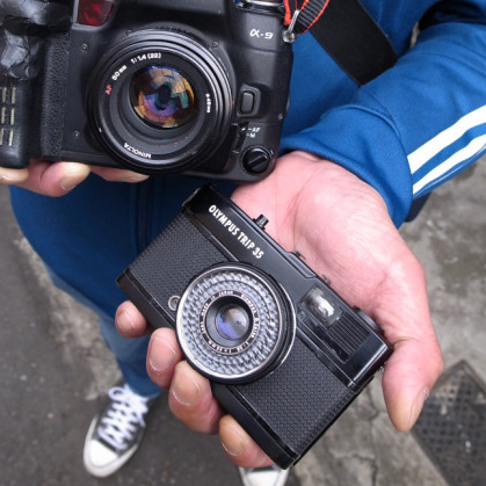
Say the depth of the minolta alpha-9 camera at (139, 72). Use cm.
Answer: 47.6
From the camera, how far is the small camera lens at (234, 323)? Use cm.
Answer: 47.7
What's the 3D distance the small camera lens at (234, 323) to the minolta alpha-9 camera at (139, 72)? Use cm.
Answer: 13.6
the depth at pixel (476, 59)? Use cm.
Answer: 49.0
What distance separates pixel (386, 311) from the camera? Use cm.
Answer: 44.3
How far from the camera would you say pixel (243, 95) is? Use cm.
Answer: 47.4
What's the z-distance of pixel (266, 266) from the camera? Use cm.
Answer: 47.5
I need the actual distance from pixel (266, 266) to pixel (243, 95), not the on-screen one. Use cm.
Answer: 8.7
